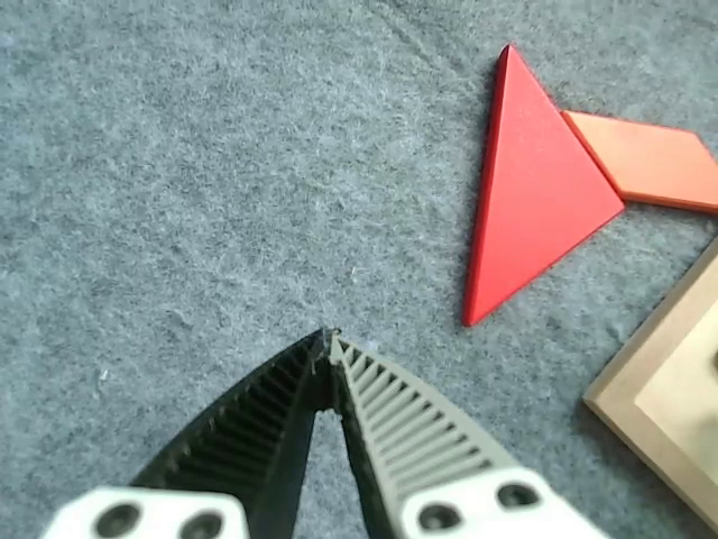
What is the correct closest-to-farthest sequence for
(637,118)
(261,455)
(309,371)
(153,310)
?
(261,455), (309,371), (153,310), (637,118)

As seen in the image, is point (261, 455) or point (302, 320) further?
point (302, 320)

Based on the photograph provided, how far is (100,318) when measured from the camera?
0.520 ft

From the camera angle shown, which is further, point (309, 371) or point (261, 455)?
point (309, 371)

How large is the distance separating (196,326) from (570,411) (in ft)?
0.413

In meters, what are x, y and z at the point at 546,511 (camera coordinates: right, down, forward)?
(0.026, 0.033, 0.070)

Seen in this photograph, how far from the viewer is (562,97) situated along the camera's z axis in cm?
17.9

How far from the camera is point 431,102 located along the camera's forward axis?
175 millimetres

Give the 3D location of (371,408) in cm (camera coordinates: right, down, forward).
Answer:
(0.3, 2.7, 9.9)

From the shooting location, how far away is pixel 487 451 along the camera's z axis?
85 mm

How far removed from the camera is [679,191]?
17.2 cm

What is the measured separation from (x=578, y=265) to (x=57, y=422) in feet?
0.573

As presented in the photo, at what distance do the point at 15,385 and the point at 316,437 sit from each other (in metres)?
0.093

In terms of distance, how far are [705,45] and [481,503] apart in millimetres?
198

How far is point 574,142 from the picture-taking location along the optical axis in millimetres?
169

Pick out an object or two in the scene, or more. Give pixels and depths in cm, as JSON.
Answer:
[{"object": "large red triangle", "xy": [534, 190], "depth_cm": 16.6}, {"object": "orange parallelogram", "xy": [651, 163], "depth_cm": 17.2}]

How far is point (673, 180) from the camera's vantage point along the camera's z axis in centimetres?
17.2

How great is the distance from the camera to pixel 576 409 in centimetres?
17.0
